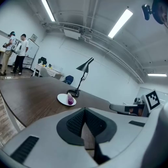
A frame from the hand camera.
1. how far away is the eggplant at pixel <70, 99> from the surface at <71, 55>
2.82 m
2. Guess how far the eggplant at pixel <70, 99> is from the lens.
0.32 m
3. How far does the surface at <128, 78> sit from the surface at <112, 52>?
2.20 m
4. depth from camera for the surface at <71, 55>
2.51 m
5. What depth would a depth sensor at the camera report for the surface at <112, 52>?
2.14 m
